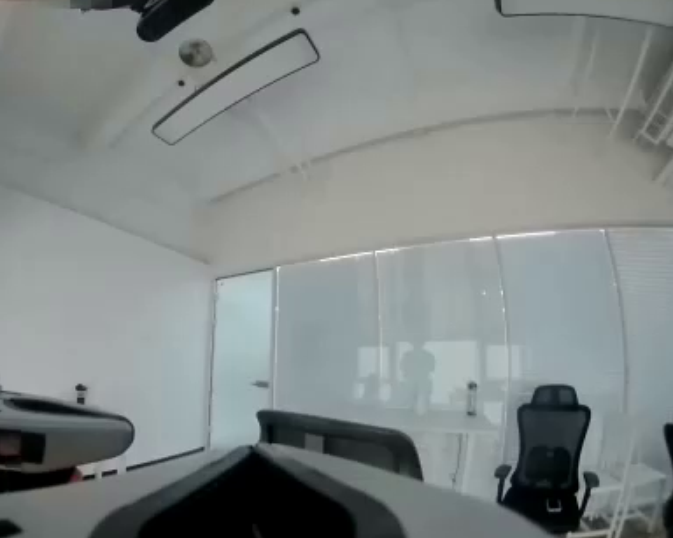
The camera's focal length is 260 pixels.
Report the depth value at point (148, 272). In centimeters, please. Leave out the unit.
237.7

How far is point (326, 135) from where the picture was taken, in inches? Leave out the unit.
102.2

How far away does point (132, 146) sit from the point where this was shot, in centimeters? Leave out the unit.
212.0

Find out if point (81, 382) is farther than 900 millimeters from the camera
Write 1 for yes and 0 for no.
1

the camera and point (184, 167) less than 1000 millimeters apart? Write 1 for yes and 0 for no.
0

